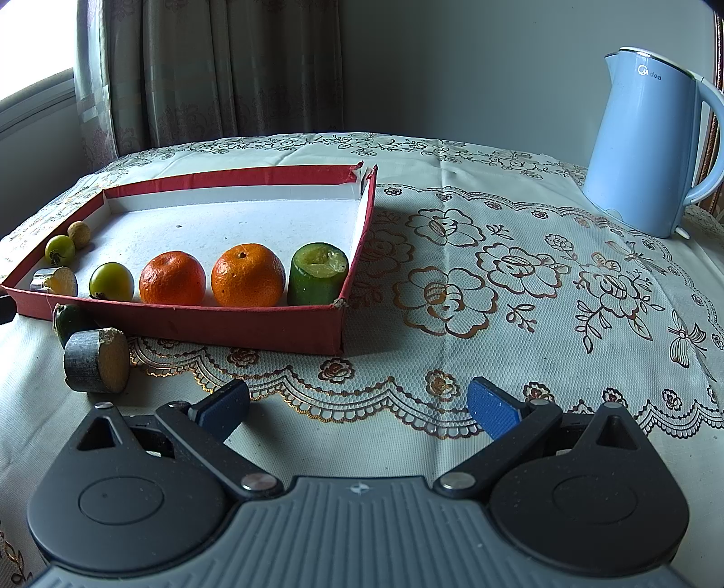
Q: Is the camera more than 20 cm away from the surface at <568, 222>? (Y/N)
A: Y
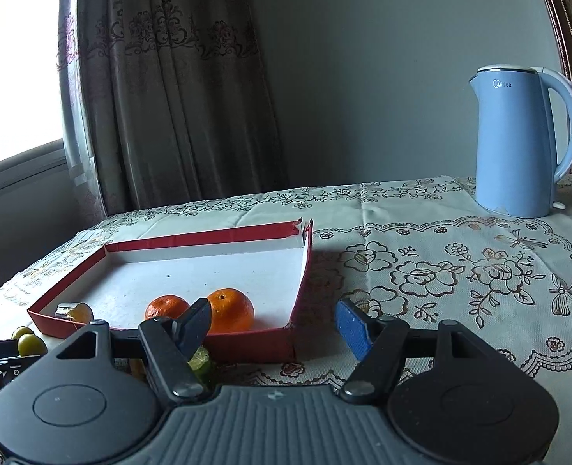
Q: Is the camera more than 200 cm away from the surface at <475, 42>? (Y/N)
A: N
